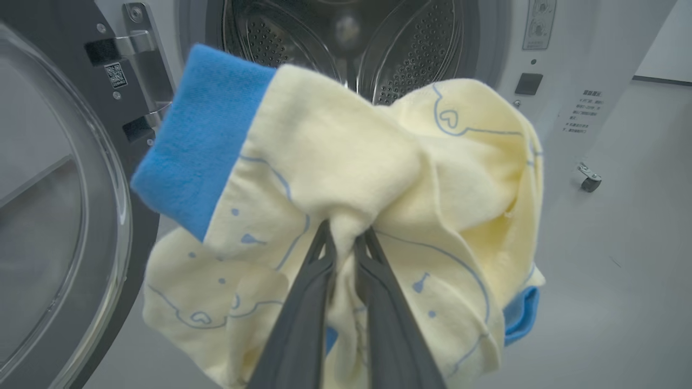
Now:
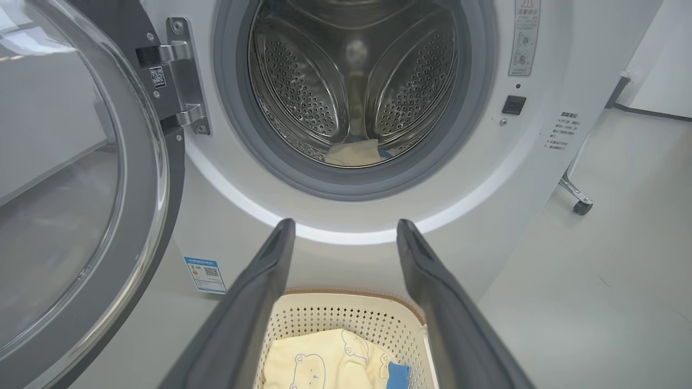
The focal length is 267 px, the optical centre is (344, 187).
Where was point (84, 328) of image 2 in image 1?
[55, 371]
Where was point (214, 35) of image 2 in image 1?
[179, 20]
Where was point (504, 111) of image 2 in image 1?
[517, 91]
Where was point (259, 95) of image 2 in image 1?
hidden
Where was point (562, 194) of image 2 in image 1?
[572, 172]
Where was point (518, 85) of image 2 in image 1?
[533, 61]
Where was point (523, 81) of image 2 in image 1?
[539, 56]
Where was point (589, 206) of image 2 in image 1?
[598, 183]
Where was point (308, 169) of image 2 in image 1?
hidden
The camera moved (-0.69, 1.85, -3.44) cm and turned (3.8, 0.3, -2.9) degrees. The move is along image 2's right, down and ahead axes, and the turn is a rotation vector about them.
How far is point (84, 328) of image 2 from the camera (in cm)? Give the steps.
Same point in image 1: (55, 371)
Lens distortion: too large to triangulate
Estimated depth ≈ 19.0 cm
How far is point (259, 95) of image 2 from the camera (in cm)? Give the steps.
Same point in image 1: hidden, so can't triangulate
Estimated depth ≈ 34.6 cm
